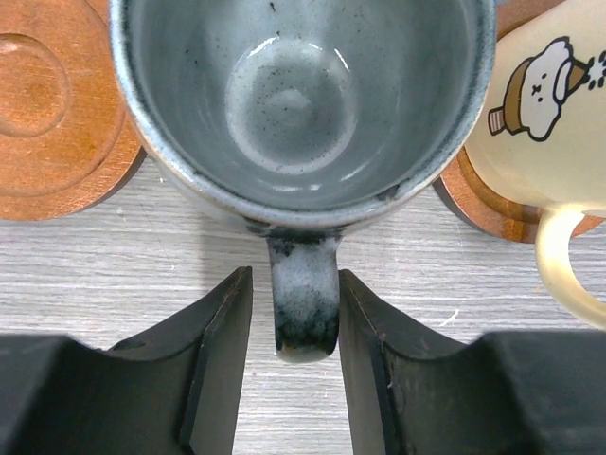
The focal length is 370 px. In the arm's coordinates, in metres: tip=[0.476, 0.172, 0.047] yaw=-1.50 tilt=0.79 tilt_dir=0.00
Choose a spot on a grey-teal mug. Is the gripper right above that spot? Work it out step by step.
Grey-teal mug: at (297, 118)
Where the gripper would land: (292, 276)
Error right in the image ≈ 0.002 m
Error up in the image ≈ 0.063 m
Image right, in the arm's axes = (cos(yaw), sin(yaw)) = (cos(-1.50), sin(-1.50)) = (0.071, -0.997)
Image up, in the arm's axes = (-sin(yaw), cos(yaw)) = (0.997, 0.071)
Move = error right × image right + error up × image up = 0.002 × (0.071, -0.997) + 0.063 × (0.997, 0.071) = (0.063, 0.002) m
Goal = tip + move = (0.476, 0.172) + (0.063, 0.002) = (0.539, 0.174) m
Length of the move = √(0.063² + 0.002²) = 0.063 m
Lined up (within 0.02 m)? 0.063 ≥ 0.02, so no
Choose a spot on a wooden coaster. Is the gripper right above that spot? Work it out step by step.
Wooden coaster: at (70, 146)
Where the gripper would land: (292, 276)
Error right in the image ≈ -0.093 m
Error up in the image ≈ 0.053 m
Image right, in the arm's axes = (cos(yaw), sin(yaw)) = (cos(-1.50), sin(-1.50)) = (0.071, -0.997)
Image up, in the arm's axes = (-sin(yaw), cos(yaw)) = (0.997, 0.071)
Move = error right × image right + error up × image up = -0.093 × (0.071, -0.997) + 0.053 × (0.997, 0.071) = (0.046, 0.096) m
Goal = tip + move = (0.476, 0.172) + (0.046, 0.096) = (0.522, 0.268) m
Length of the move = √(0.046² + 0.096²) = 0.106 m
Lined up (within 0.02 m)? 0.106 ≥ 0.02, so no
